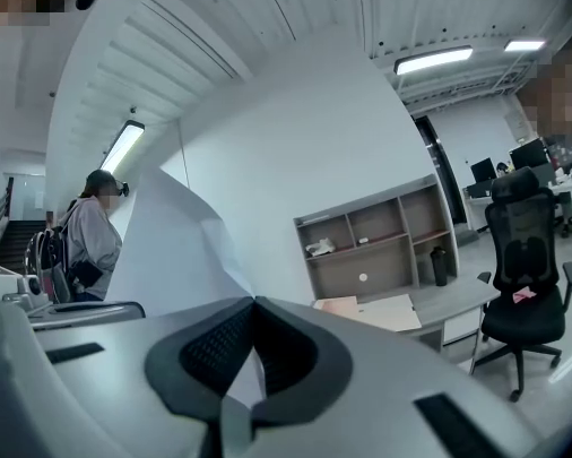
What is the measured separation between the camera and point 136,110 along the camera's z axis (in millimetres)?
1181

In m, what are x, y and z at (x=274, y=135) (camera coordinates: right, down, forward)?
(-0.076, -0.721, 1.202)

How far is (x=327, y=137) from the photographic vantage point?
108.0cm

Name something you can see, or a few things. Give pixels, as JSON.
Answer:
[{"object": "paper", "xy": [176, 250]}]

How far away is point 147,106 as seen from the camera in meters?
1.222

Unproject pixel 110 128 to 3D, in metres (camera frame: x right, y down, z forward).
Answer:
(-2.045, -1.183, 1.177)

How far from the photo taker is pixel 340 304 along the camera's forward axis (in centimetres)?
99.5

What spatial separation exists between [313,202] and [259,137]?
686 millimetres

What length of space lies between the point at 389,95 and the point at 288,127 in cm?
76.0

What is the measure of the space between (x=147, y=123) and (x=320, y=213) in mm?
2229

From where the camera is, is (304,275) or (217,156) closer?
(304,275)

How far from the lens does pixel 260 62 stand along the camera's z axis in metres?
1.179

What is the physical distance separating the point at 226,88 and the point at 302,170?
1.211 m

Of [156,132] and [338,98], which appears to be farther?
[156,132]

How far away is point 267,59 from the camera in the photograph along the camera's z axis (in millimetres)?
1157

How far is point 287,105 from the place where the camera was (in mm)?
1146

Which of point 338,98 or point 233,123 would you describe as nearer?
point 338,98

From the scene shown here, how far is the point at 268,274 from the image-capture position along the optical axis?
1.298 meters
